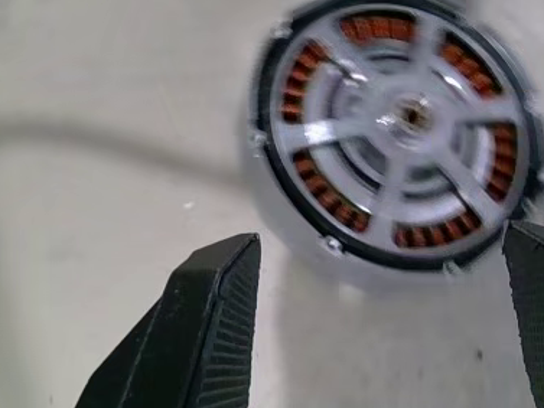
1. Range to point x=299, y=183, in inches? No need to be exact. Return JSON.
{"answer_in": 6}
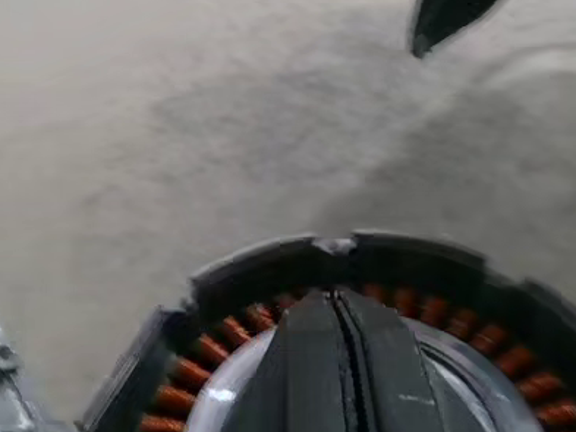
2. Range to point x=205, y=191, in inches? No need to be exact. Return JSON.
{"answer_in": 7}
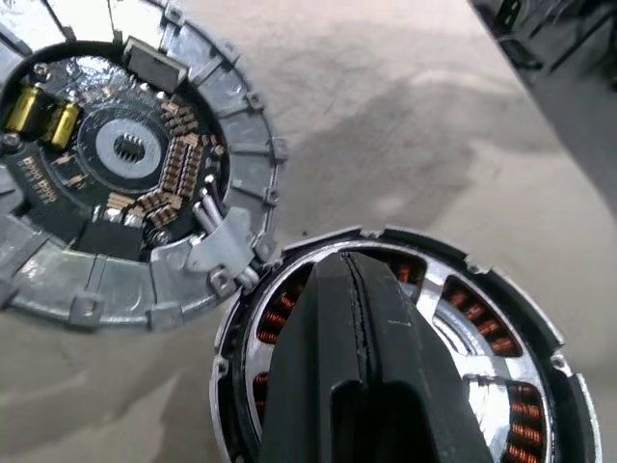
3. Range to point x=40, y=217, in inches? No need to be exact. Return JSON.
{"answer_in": 3}
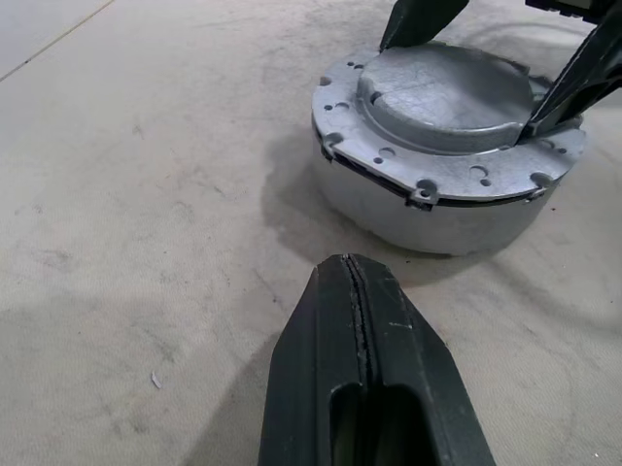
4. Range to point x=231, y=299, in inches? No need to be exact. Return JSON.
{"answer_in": 5}
